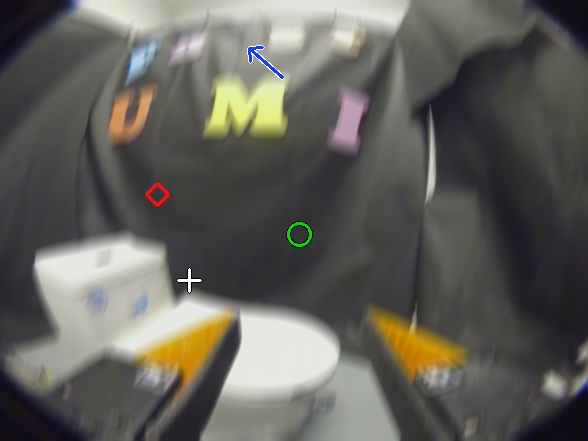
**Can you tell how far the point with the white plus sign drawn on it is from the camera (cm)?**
114.5

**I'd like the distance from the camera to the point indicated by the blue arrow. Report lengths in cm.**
98.9

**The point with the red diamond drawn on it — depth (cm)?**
108.3

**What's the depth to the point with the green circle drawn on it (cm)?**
111.8

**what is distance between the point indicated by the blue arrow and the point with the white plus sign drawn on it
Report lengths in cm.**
151.4

